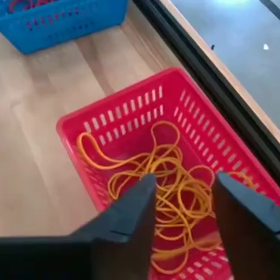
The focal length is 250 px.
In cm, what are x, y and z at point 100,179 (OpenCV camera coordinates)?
(-3.3, 3.3, 21.9)

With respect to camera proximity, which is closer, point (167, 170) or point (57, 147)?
point (167, 170)

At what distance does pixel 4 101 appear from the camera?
27.0 cm

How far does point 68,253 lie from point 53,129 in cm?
23.4

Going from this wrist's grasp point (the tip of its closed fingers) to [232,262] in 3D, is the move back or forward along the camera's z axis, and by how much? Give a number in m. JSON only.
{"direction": "back", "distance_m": 0.028}

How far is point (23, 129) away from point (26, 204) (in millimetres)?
74

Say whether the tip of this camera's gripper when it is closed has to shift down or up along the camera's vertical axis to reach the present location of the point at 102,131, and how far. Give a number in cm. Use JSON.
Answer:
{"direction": "up", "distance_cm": 2.6}

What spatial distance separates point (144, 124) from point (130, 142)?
0.022 metres

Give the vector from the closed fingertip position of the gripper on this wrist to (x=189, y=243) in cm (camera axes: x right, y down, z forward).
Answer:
(1.9, 6.5, 9.3)

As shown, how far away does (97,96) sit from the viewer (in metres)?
0.272

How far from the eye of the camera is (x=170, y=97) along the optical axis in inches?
9.16

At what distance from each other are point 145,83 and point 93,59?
0.367 feet

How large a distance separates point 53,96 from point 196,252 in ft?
0.673

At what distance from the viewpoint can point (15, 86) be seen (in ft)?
0.911

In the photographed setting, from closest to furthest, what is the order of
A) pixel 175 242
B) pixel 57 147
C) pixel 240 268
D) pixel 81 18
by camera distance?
pixel 240 268 → pixel 175 242 → pixel 57 147 → pixel 81 18

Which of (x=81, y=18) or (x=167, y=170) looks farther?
(x=81, y=18)

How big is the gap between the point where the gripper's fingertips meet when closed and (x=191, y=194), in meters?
0.116

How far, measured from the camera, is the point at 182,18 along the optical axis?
30.2cm

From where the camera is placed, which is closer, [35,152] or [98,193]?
[98,193]

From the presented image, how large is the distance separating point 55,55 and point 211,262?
26.4cm

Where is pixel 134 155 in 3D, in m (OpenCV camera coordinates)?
(-0.004, 0.014, 0.238)

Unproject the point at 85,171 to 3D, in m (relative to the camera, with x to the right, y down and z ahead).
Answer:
(-0.037, 0.022, 0.179)

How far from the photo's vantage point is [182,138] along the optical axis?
24.4 cm

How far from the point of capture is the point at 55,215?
0.221m

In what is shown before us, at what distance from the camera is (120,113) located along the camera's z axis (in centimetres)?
21.7

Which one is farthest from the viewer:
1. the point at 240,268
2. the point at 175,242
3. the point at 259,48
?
the point at 259,48

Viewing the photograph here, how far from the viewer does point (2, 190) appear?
9.10 inches
